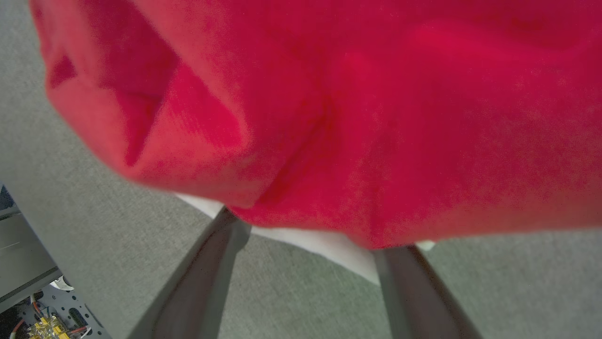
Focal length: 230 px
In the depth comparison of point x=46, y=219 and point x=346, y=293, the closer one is point x=346, y=293.
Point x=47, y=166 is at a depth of 12.5 cm.
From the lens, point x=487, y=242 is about 9.3 cm away.
